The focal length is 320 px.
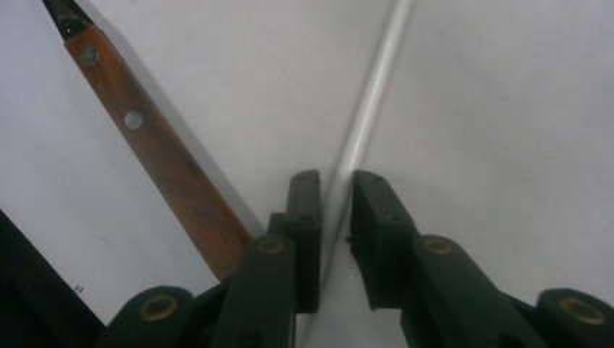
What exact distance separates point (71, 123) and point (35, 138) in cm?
1.5

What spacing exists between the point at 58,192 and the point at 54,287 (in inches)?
1.36

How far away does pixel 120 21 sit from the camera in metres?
0.115

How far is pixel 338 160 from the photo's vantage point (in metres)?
0.112

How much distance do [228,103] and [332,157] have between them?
1.66 inches

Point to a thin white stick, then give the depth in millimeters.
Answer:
[377, 80], 112 millimeters

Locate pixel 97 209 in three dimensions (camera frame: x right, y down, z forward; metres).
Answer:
(-0.076, 0.013, 0.114)

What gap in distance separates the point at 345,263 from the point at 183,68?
0.294 ft

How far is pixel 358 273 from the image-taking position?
109mm

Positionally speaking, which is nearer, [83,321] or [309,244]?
[309,244]

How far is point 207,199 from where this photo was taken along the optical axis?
0.102 m

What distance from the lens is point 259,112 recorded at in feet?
0.371

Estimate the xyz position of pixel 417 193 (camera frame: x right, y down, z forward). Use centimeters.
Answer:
(3.9, 0.7, 11.1)

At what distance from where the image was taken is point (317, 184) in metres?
0.090

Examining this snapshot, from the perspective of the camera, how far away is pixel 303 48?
0.371 feet

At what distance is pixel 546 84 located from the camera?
4.34 inches
